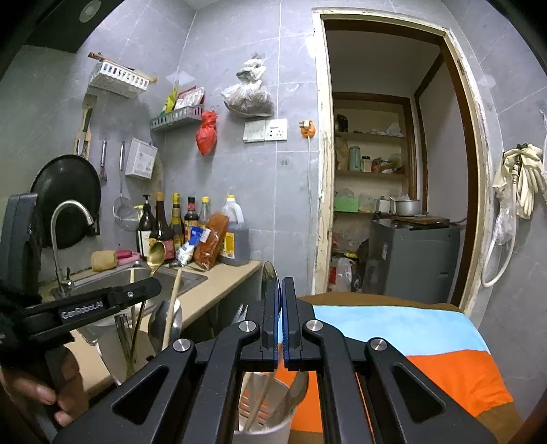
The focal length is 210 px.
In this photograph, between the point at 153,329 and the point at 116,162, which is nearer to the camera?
the point at 153,329

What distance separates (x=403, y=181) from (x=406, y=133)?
487 mm

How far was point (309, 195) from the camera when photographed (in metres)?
0.735

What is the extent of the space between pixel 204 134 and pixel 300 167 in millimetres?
394

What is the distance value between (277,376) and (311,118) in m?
0.771

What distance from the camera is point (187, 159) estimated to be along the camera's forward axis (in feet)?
2.799

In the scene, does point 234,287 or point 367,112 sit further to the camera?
point 367,112

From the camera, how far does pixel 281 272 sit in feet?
2.624

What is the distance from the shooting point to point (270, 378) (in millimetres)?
119

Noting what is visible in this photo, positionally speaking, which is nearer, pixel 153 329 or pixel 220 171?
pixel 153 329

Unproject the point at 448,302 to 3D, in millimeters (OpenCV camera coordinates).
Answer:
(1077, 445, 916)

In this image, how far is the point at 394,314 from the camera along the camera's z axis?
1.224 feet

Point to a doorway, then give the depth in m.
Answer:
(386,171), 1.764 m

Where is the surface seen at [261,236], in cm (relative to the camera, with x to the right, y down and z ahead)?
(-5.2, 2.3, 80.2)

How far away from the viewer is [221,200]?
2.721 feet

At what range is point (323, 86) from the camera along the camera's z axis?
65.8cm

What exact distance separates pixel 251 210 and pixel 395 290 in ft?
2.950

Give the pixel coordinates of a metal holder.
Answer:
[113, 345]

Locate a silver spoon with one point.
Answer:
[268, 273]

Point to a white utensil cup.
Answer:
[263,413]

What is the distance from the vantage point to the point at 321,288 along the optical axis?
0.779 metres
